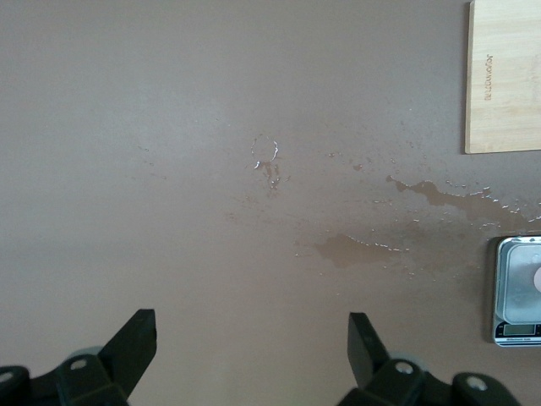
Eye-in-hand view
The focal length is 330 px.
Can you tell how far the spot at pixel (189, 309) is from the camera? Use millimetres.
That's 616 mm.

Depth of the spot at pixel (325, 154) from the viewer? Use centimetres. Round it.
The spot at pixel (325, 154) sits about 56 cm away.

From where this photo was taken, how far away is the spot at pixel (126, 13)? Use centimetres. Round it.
It's about 54 cm away.

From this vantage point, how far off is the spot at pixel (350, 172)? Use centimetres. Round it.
57 cm.

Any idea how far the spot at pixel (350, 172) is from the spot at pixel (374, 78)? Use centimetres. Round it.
Looks like 16 cm.

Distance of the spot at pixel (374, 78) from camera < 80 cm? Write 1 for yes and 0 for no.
1

